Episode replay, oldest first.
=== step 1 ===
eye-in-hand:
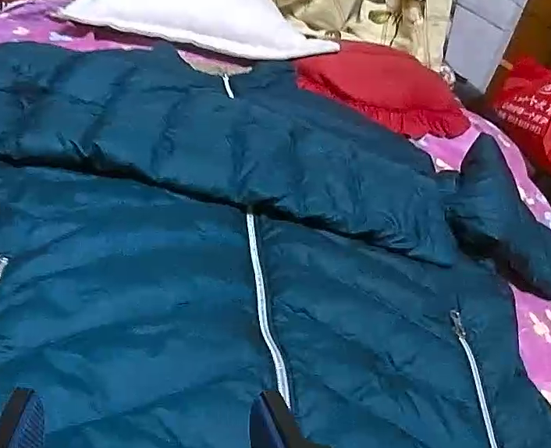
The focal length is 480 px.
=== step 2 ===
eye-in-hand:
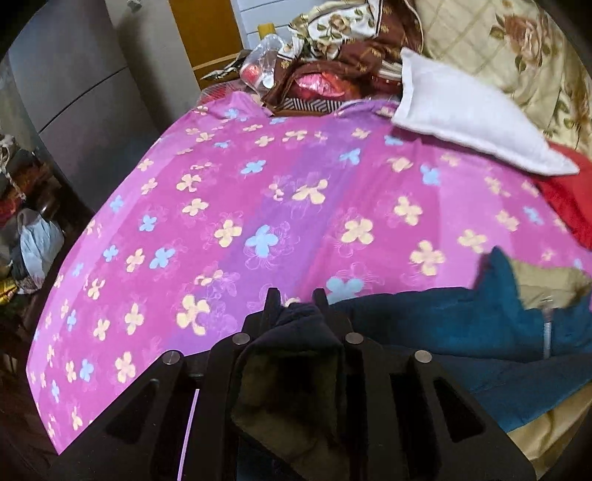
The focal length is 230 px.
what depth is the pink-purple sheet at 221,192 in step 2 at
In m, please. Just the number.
0.328
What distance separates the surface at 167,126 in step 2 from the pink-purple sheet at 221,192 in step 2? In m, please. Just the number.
1.270
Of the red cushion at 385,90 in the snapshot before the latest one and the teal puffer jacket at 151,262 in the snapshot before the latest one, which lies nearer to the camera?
teal puffer jacket
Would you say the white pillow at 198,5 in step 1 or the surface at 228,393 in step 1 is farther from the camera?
white pillow at 198,5 in step 1
